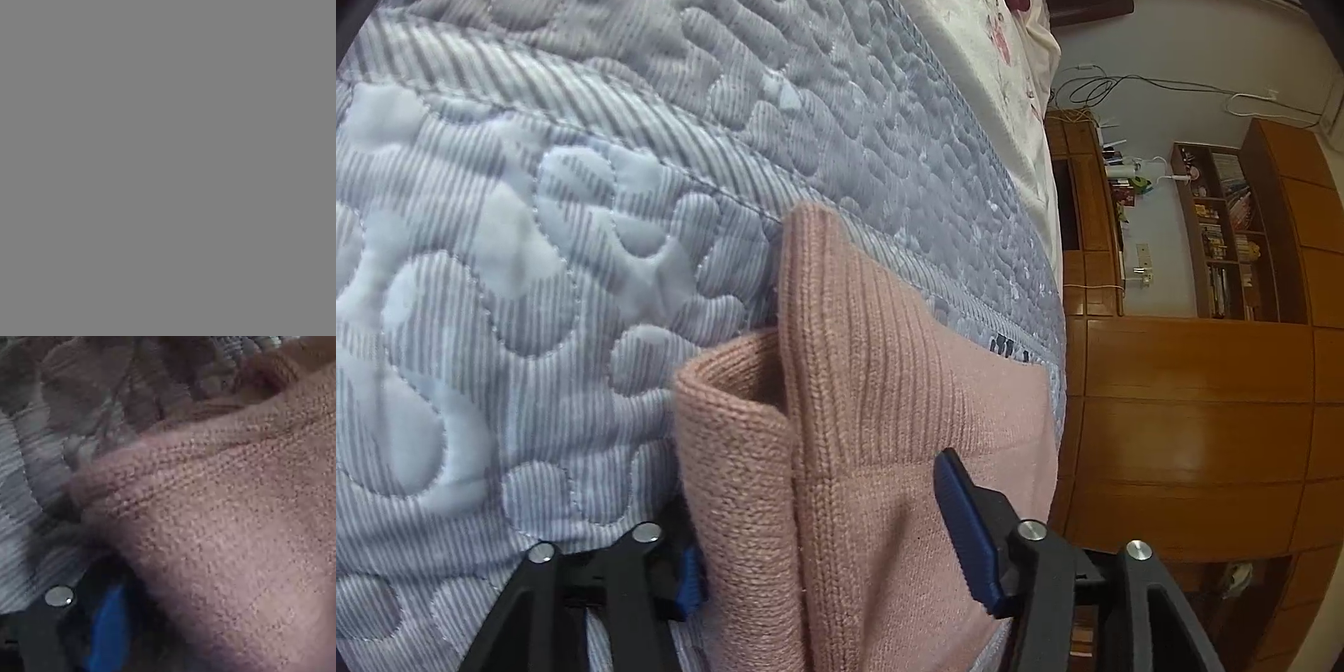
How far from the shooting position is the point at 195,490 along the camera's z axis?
0.356 ft

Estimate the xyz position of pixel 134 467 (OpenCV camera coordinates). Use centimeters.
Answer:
(-0.9, -1.0, 10.8)

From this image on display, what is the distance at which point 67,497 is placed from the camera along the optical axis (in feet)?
0.356

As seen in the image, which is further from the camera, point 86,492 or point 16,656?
point 86,492

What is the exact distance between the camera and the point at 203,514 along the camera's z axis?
0.107 metres

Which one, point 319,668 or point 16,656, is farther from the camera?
point 319,668

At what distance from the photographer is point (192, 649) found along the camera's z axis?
105mm

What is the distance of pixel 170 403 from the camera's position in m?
0.124

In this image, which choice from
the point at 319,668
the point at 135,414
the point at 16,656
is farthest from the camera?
the point at 135,414

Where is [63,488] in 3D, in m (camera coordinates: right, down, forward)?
(-0.030, -0.003, 0.109)

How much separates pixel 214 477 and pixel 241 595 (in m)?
0.034

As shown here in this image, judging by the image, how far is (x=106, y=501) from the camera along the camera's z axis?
10.5cm

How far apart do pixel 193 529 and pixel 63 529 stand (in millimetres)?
36

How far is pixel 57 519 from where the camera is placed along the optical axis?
10.7 centimetres

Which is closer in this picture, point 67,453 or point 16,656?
point 16,656

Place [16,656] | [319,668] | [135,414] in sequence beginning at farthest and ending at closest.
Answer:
[135,414] → [319,668] → [16,656]

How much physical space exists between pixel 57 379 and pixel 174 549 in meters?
0.063

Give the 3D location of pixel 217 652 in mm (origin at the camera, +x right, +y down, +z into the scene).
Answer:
(11, 40, 100)

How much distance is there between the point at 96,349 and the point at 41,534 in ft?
0.205

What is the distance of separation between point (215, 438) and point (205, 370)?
0.100 ft

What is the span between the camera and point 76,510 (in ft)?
0.355

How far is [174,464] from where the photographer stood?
110 mm

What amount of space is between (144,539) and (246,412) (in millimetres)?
51
